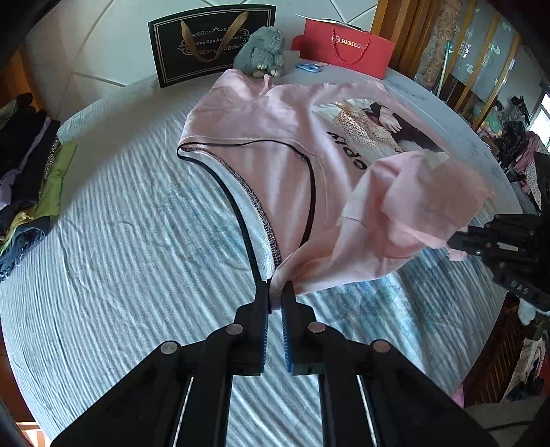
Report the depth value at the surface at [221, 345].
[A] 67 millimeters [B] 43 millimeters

[A]

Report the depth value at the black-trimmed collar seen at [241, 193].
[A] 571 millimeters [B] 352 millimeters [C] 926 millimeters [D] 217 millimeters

[D]

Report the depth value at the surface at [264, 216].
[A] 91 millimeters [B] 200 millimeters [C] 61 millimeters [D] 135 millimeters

[B]

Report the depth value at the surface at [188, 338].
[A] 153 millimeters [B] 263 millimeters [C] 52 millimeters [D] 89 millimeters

[A]

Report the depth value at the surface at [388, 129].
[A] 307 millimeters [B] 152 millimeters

[A]

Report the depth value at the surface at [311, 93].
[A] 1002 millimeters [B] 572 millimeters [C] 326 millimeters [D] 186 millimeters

[C]

